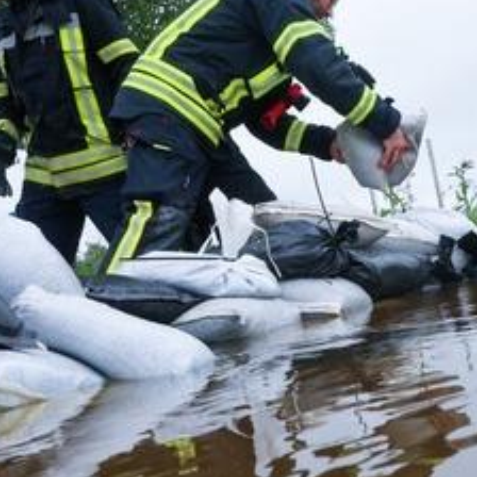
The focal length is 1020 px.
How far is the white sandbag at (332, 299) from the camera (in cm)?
399.4
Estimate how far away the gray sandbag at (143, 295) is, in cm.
335.2
